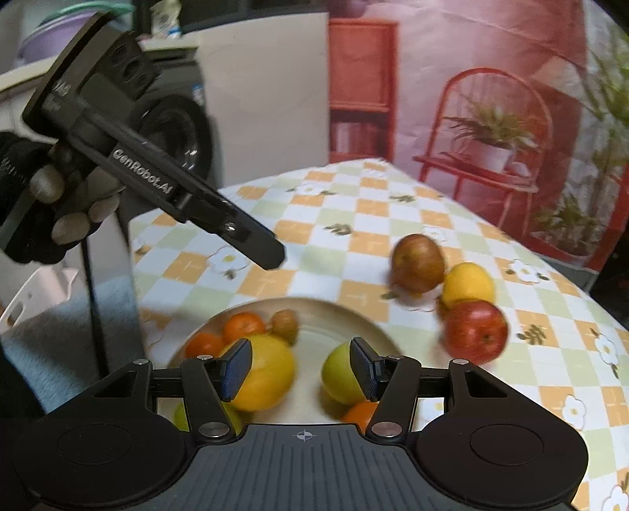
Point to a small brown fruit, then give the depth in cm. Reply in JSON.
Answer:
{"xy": [284, 324], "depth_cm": 25.0}

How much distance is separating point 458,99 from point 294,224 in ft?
2.245

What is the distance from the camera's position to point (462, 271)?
267 millimetres

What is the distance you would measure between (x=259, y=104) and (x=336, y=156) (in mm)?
535

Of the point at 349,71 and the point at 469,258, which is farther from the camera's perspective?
the point at 349,71

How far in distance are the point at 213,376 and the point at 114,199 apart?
0.147 m

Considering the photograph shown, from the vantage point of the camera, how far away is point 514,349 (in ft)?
0.797

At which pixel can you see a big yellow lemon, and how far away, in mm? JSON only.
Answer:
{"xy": [261, 372], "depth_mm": 186}

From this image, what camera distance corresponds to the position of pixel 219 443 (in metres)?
0.053

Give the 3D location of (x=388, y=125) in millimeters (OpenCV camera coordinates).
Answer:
(266, -453, 782)

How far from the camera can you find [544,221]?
76.9 cm

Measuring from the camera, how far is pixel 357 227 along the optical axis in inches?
16.68

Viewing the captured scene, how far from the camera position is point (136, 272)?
35.3 centimetres

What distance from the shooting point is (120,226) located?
0.943 metres

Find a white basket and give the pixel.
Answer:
(35, 291)

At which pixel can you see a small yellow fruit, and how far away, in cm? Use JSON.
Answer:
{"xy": [467, 284], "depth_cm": 25.7}

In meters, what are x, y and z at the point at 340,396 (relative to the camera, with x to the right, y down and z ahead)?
(0.027, 0.084, 0.190)

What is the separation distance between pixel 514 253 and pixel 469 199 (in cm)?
55.6

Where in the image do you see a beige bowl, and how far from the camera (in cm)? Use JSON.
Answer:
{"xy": [314, 314], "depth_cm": 27.0}

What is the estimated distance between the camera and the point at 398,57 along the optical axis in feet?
2.087

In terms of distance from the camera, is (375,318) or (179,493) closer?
(179,493)

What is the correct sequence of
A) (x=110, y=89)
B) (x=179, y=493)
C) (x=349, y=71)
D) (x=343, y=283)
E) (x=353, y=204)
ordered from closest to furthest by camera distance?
(x=179, y=493) → (x=110, y=89) → (x=343, y=283) → (x=353, y=204) → (x=349, y=71)

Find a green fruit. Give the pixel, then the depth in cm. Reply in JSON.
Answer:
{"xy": [339, 373], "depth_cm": 18.8}
